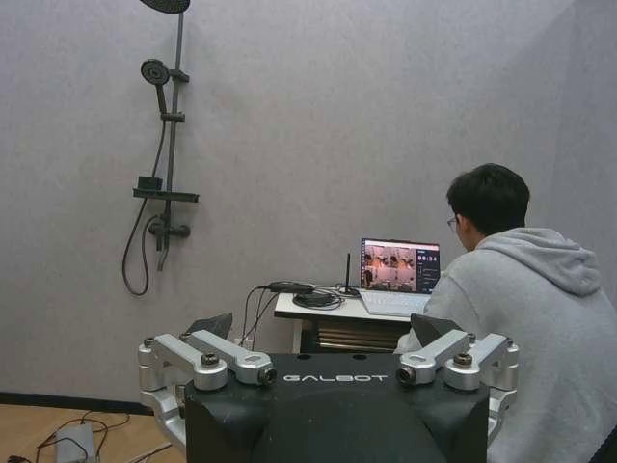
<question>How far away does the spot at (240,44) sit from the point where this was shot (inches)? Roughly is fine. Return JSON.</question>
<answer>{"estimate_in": 70}</answer>
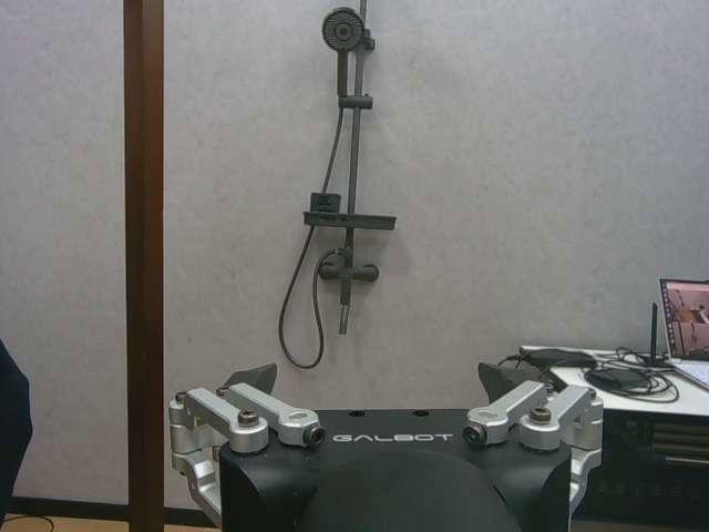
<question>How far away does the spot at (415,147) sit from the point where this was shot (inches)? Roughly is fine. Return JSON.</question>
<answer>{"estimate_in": 55}</answer>
